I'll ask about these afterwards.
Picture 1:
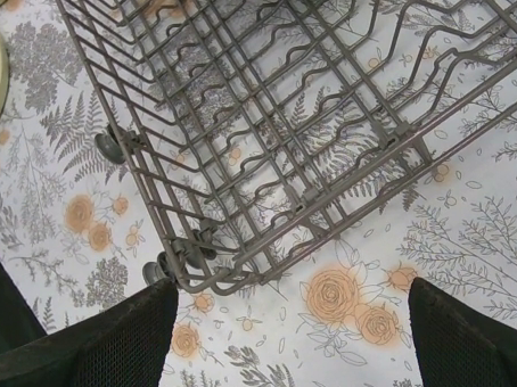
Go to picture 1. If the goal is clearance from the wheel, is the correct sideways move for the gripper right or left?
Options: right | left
right
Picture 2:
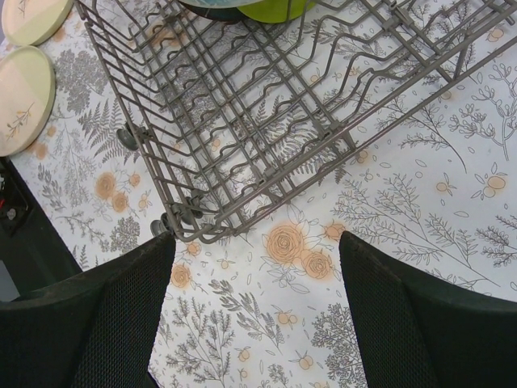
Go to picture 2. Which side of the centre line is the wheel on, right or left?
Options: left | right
left
